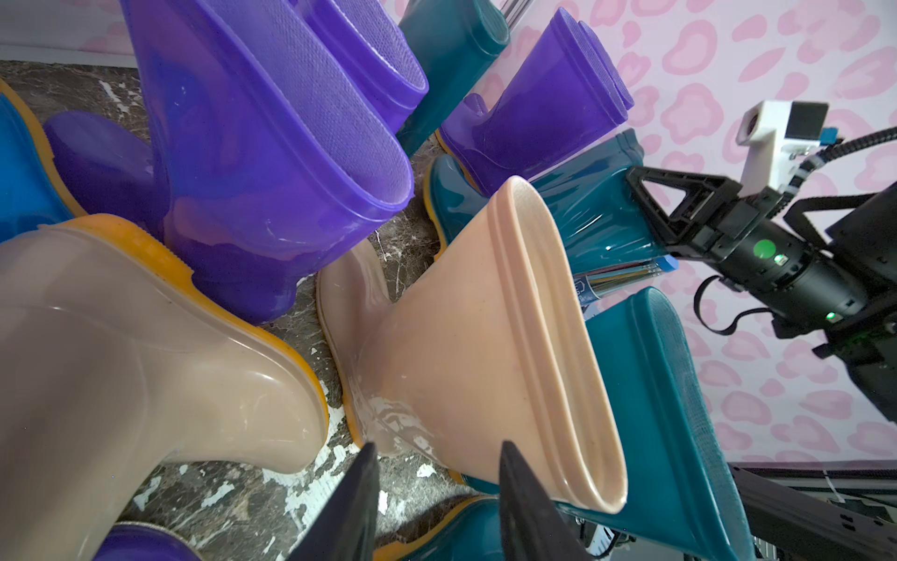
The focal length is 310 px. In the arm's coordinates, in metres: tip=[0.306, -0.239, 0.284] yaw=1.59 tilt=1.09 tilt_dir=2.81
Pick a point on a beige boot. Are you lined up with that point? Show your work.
Beige boot: pixel (462, 339)
Going straight down, the gripper lands at: (286, 465)
Offset right in the image ≈ 0.054 m
Offset up in the image ≈ 0.062 m
Image right, in the arm's axes = (cos(yaw), sin(yaw)) = (cos(1.59), sin(1.59)) = (-0.019, 1.000)
Image up, in the arm's axes = (-sin(yaw), cos(yaw)) = (-1.000, -0.019)
Move = offset right × image right + offset up × image up = 0.054 × (-0.019, 1.000) + 0.062 × (-1.000, -0.019) = (-0.063, 0.053) m
Target = tip + move = (0.306, -0.239) + (-0.063, 0.053) = (0.243, -0.186) m
Distance to move = √((-0.063)² + 0.053²) = 0.082 m
Lined up (within 0.02 m)? 0.082 ≥ 0.02, so no
